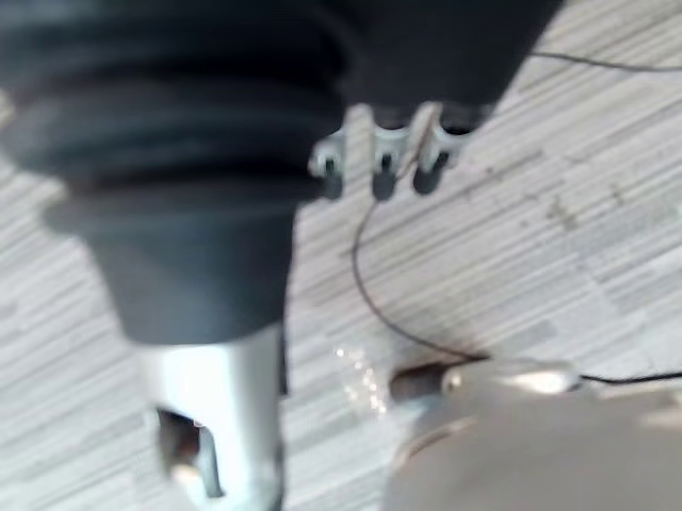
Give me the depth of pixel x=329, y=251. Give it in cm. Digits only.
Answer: 70.5
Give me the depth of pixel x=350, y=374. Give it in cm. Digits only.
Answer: 62.9
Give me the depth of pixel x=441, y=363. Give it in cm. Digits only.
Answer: 58.7
